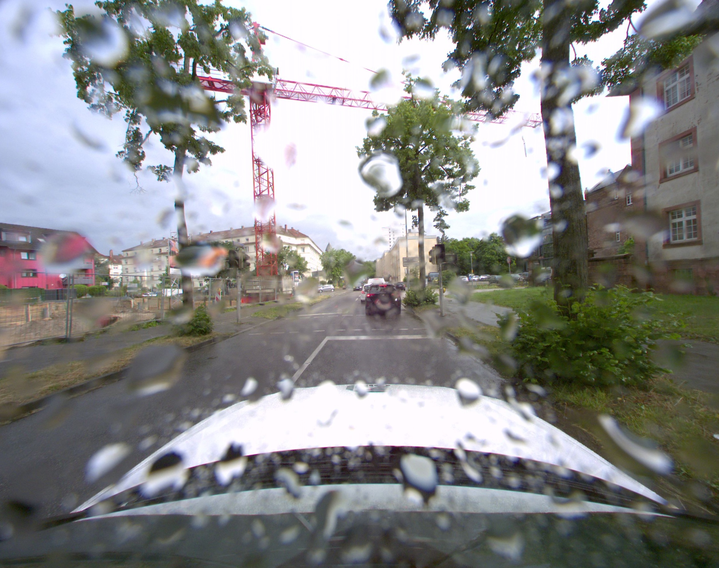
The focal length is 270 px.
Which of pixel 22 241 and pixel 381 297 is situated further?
pixel 22 241

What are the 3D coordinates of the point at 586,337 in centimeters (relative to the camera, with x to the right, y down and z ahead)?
(298, 73, 361)

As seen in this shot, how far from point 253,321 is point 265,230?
24642 mm

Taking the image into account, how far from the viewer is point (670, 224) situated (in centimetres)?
1358

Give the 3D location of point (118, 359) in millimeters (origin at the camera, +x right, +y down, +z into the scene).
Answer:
(-5102, 1570, 5575)

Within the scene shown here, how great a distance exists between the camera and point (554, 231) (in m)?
4.07

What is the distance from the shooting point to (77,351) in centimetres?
661

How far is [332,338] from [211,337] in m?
3.74

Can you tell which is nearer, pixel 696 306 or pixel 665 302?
pixel 696 306

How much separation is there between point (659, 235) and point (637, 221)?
1.41 metres

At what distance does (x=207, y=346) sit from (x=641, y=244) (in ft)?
70.4

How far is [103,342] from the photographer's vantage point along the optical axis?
756cm

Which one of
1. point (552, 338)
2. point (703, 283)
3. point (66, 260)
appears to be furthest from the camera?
point (66, 260)

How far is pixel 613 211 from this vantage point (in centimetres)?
5049

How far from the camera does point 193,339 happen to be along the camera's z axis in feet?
24.9

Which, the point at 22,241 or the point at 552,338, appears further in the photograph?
the point at 22,241

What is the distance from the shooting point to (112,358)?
5614 millimetres

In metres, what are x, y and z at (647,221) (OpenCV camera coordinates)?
(15.29, -3.26, 14.52)

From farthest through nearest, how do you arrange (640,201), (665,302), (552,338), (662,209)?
(640,201), (662,209), (665,302), (552,338)

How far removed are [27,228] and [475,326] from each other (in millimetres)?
74925

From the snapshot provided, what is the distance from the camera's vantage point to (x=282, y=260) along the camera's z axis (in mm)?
43734

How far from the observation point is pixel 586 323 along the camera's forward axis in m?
3.55

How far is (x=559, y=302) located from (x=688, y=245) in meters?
15.3
